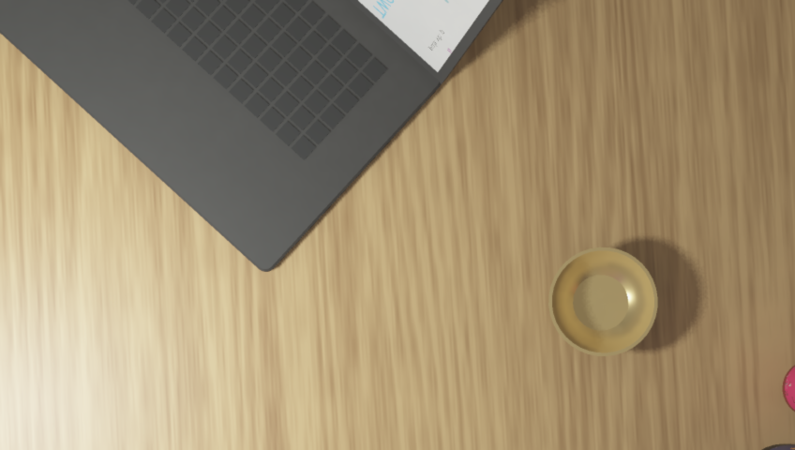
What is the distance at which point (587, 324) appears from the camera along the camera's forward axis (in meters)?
2.17

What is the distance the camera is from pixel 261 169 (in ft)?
7.13

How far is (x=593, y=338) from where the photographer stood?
216.3 cm

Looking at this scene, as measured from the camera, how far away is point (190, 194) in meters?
2.17

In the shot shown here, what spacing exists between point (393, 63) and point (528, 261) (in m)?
0.22

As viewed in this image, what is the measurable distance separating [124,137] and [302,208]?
0.567 ft

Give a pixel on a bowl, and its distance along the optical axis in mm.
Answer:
(603, 301), 2171 mm

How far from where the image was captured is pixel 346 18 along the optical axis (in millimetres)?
2182

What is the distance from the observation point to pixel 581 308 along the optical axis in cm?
217.1

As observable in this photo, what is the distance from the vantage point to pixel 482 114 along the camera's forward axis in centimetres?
218.7

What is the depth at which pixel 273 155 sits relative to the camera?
7.132ft

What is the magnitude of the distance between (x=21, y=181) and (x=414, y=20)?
0.39m

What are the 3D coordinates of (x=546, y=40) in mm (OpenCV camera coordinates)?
(135, -167, 2191)

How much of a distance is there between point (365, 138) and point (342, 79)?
0.06m

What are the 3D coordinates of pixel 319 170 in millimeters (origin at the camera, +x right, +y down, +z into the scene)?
(-70, -49, 2173)
